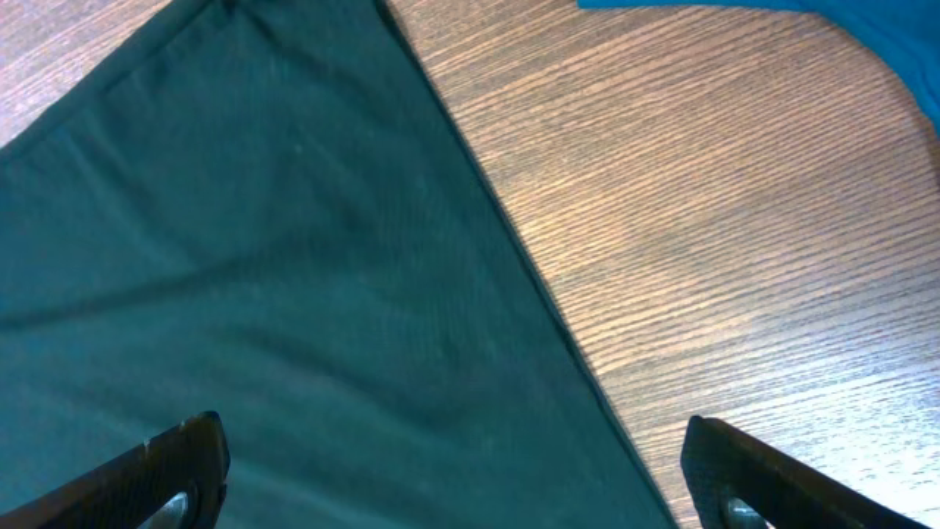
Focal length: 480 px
1. which direction does the bright blue garment located at 896,24 need to be dragged to reach the black fabric located at 266,269, right or left?
Options: left | right
left
2. If you start at the bright blue garment located at 896,24 and move toward the black fabric located at 266,269 in the picture, do you go down or up?
Options: down | up
down
